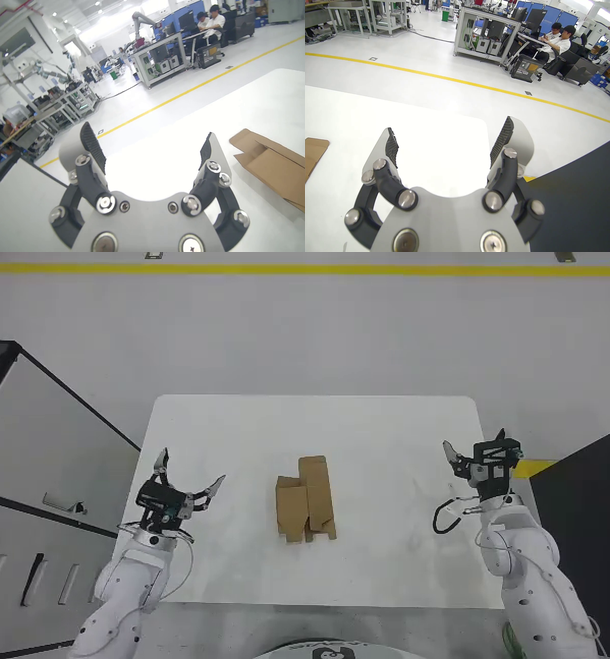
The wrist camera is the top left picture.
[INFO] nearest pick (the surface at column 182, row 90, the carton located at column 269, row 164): the carton located at column 269, row 164
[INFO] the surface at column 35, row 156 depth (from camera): 303 cm
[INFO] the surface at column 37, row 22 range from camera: 426 cm
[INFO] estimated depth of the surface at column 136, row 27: 271 cm
